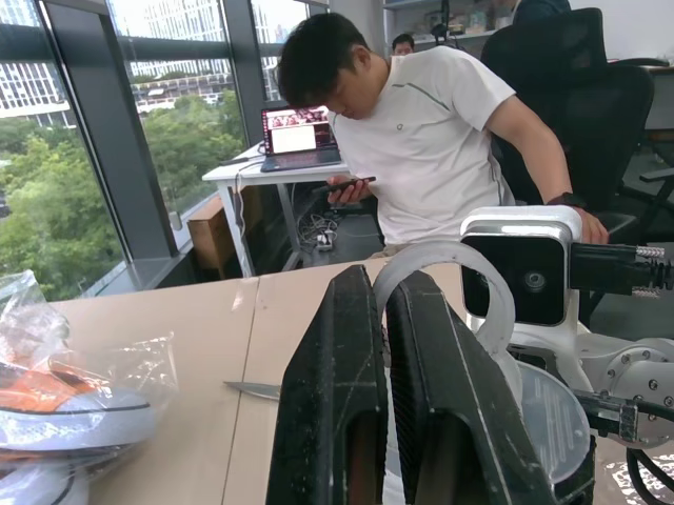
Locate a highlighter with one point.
This photo doesn't show any highlighter.
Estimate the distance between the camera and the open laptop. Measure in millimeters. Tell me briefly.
Maybe 1630mm.
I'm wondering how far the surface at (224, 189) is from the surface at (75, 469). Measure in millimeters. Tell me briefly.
Roughly 1330mm.
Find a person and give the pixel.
(421, 138)
